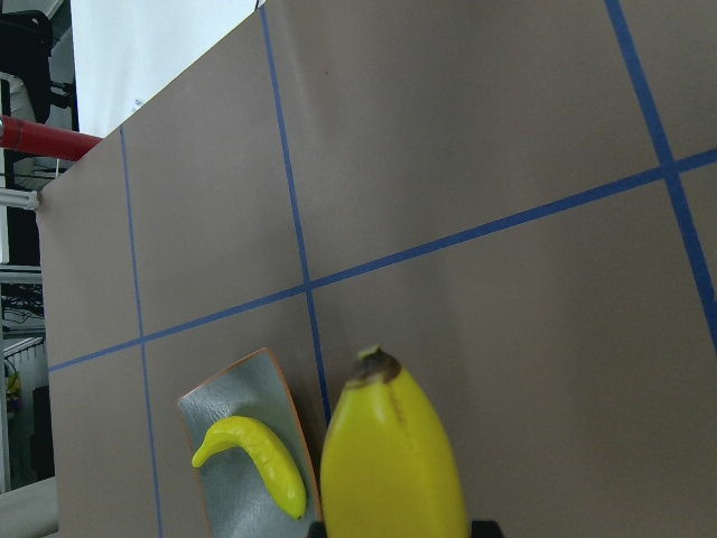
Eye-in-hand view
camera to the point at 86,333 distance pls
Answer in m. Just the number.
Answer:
1.022
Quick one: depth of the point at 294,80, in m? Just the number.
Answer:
0.670
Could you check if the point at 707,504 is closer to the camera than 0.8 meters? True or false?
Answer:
True.
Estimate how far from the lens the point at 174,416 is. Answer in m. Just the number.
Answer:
0.821
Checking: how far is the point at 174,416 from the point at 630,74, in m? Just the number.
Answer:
0.762
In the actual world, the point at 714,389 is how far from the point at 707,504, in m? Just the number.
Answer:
0.086
